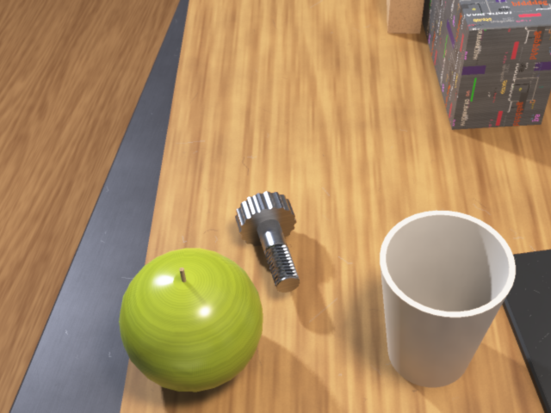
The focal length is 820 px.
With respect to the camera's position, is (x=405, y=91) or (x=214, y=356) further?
(x=405, y=91)

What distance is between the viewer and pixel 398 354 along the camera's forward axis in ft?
1.53

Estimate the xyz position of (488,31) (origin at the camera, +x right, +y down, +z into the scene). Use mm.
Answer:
(143, -118, 549)

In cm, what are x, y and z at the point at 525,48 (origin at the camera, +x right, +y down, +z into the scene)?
(17.2, -10.8, 56.2)

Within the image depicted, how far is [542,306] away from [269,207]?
7.08 inches

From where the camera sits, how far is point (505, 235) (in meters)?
0.55

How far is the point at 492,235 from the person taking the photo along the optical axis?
436mm

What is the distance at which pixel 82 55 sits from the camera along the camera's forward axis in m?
2.08

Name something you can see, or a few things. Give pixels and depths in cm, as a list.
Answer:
- cup (444,280): 47.9 cm
- box (495,58): 56.7 cm
- bolt (269,232): 52.4 cm

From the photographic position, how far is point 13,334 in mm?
1535

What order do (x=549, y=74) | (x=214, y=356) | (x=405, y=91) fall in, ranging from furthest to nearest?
(x=405, y=91) > (x=549, y=74) > (x=214, y=356)

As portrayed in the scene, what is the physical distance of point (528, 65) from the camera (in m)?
0.57

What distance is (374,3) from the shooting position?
0.73 meters

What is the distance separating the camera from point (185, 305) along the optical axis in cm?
43.2

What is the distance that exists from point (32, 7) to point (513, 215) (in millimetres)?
1942

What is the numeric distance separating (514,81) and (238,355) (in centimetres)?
29.2

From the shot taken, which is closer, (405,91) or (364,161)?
(364,161)

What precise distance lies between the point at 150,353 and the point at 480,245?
18.8cm
